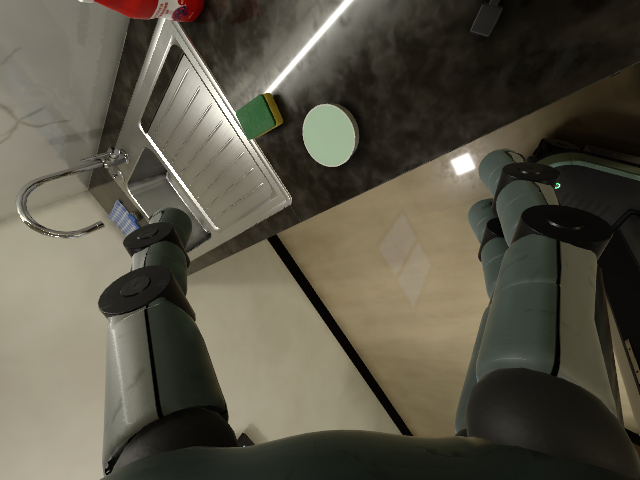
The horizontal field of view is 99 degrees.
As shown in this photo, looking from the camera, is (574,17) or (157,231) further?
(574,17)

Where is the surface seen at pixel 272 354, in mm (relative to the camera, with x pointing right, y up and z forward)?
(-329, -792, 1884)

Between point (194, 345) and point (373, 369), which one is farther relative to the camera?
point (373, 369)

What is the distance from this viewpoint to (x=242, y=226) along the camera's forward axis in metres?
0.861

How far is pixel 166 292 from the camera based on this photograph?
3.11 inches

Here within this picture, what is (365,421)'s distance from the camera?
7.591 feet

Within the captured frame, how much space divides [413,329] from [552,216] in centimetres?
204.9

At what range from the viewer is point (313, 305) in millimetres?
2240

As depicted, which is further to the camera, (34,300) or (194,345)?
(34,300)

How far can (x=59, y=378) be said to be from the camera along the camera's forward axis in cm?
117.2

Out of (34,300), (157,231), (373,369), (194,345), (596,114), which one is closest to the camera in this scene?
(194,345)

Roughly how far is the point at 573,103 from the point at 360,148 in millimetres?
952

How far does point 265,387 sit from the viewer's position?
1789 mm

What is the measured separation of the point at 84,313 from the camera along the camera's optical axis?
4.198ft

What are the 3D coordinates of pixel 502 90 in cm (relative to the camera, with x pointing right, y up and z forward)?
(25.3, 20.7, 37.8)

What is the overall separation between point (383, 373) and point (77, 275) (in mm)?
2268

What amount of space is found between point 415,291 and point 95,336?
173.3 centimetres

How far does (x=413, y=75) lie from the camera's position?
0.422 metres

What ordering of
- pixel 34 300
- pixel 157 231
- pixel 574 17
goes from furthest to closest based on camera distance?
1. pixel 34 300
2. pixel 574 17
3. pixel 157 231

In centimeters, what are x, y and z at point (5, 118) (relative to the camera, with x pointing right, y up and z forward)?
(-82.4, 31.8, 71.3)

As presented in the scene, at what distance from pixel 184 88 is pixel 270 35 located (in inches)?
12.38

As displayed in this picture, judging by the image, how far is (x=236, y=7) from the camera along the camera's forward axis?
51.1cm

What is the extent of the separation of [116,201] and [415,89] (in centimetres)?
138.4
